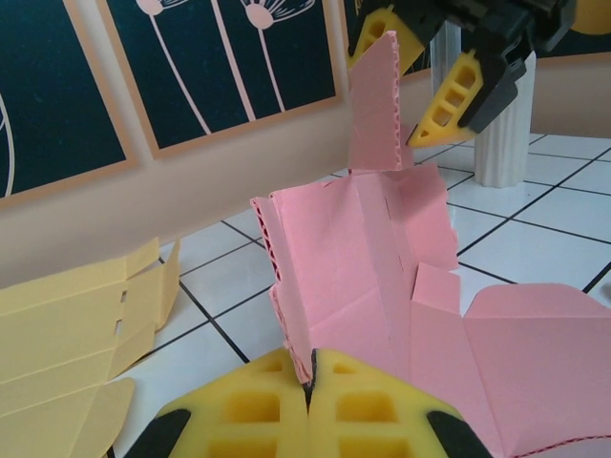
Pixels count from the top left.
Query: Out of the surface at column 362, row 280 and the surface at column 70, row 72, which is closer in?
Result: the surface at column 362, row 280
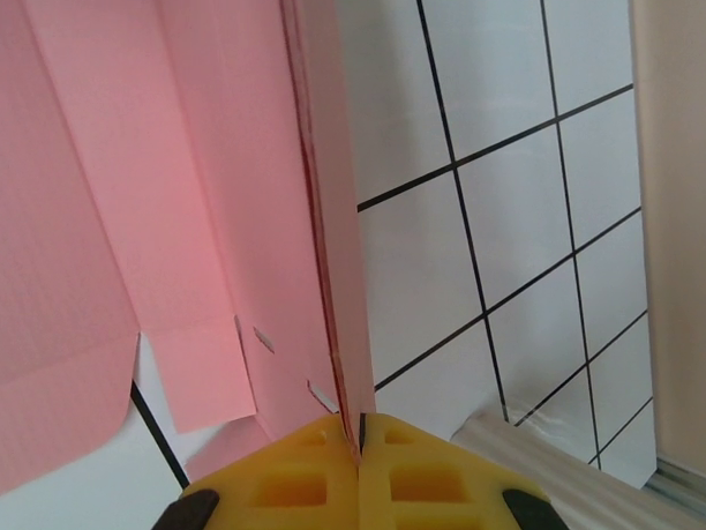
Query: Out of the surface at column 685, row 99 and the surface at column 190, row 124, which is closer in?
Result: the surface at column 190, row 124
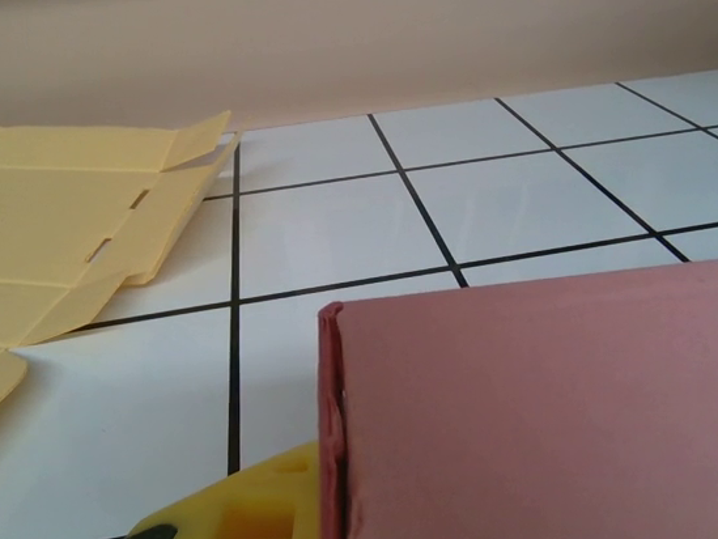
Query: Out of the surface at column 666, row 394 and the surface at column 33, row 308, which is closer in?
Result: the surface at column 666, row 394
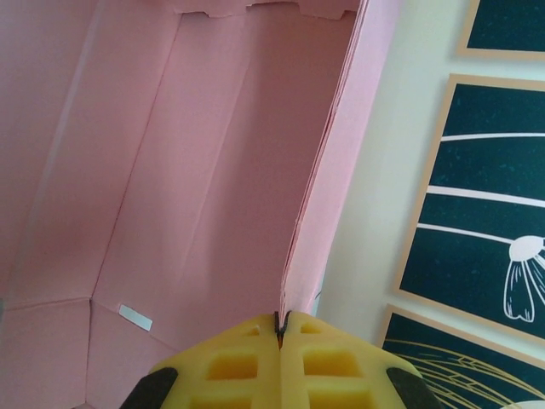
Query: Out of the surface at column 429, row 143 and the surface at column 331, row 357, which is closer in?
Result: the surface at column 331, row 357
